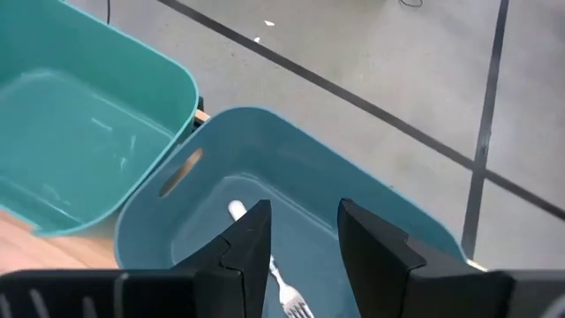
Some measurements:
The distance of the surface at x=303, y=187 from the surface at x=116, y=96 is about 0.266 m.
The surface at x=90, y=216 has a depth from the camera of 0.311 m.
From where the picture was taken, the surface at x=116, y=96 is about 0.369 m away.
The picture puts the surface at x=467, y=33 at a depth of 2.170 m.
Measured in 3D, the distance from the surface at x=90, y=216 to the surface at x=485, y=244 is 1.655 m.
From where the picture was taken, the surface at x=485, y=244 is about 1.386 m away.
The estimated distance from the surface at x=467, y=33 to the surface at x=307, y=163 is 2.530 m.
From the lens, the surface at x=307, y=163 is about 0.303 m away.
